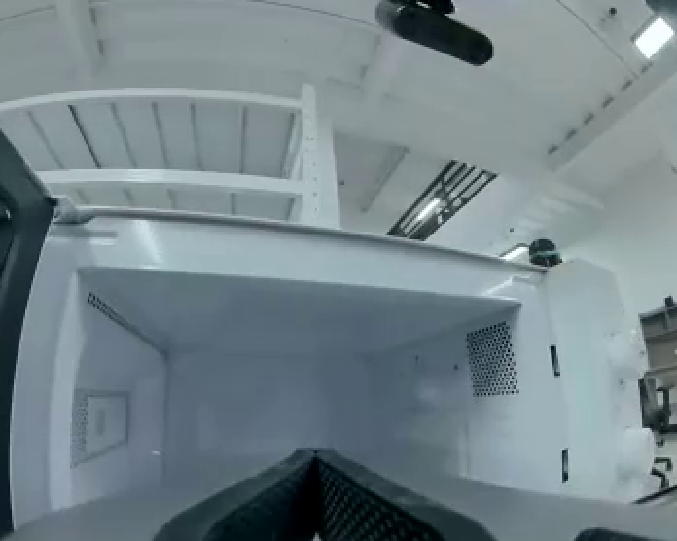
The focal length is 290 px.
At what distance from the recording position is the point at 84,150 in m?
1.045

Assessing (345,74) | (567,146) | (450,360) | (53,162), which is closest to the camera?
(450,360)

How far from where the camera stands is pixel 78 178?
2.258ft

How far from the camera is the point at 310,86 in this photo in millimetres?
1137

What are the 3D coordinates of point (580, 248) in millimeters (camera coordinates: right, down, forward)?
(3022, -355, 3184)

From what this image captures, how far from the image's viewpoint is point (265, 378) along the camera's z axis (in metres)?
0.350

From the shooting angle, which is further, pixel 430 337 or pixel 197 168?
pixel 197 168

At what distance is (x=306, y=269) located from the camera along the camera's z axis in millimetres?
148

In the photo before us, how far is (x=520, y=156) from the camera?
101.32 inches

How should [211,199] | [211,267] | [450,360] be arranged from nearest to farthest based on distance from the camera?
[211,267]
[450,360]
[211,199]

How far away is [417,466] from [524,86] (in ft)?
9.066

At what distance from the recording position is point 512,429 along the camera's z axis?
0.185 meters

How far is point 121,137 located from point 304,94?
799 millimetres

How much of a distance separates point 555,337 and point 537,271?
0.180 feet

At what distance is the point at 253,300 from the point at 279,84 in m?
2.201

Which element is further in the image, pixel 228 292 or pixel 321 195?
pixel 321 195

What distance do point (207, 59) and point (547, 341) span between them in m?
2.378

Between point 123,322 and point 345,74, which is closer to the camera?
point 123,322

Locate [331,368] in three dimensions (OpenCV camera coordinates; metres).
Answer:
(-0.008, 0.133, 0.382)

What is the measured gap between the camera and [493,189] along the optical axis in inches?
129.44

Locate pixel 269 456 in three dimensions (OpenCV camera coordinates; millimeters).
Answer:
(-84, 231, 315)

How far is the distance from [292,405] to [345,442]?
3.49 inches

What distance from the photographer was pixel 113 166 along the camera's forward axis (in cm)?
117.9
